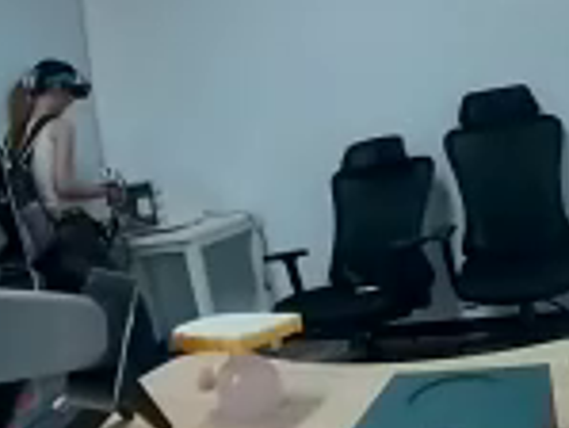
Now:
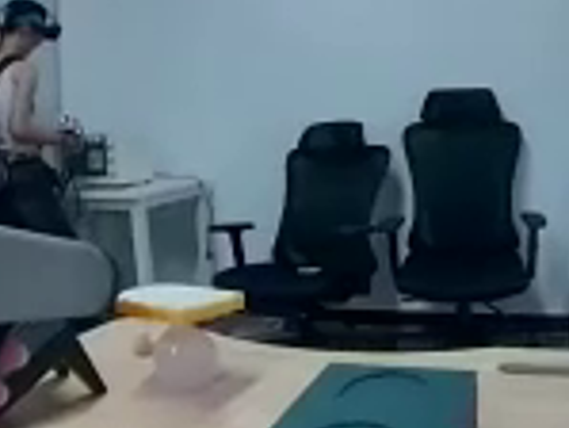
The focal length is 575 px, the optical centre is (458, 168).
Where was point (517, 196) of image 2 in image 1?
[566, 189]
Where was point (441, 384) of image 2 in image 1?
[512, 382]
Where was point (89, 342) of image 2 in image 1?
[151, 383]
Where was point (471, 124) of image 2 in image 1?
[510, 122]
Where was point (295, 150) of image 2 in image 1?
[339, 172]
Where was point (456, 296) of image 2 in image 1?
[518, 297]
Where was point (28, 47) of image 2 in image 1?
[61, 106]
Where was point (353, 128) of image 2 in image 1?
[393, 142]
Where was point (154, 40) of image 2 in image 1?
[187, 82]
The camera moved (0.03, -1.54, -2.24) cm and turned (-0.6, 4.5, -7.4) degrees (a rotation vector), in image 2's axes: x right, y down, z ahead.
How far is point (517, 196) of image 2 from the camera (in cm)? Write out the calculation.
Same point in image 1: (566, 189)
Lens distortion: small
With the camera's turn undone = (566, 189) rotated by (0.6, -4.5, 7.4) degrees = (517, 193)
Shift in y = 193 - 196 = -3 px, too small to triangulate
Estimated depth: about 264.7 cm
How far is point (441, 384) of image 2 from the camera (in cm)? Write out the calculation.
Same point in image 1: (512, 382)
Lens distortion: too large to triangulate
Estimated depth: about 51.4 cm
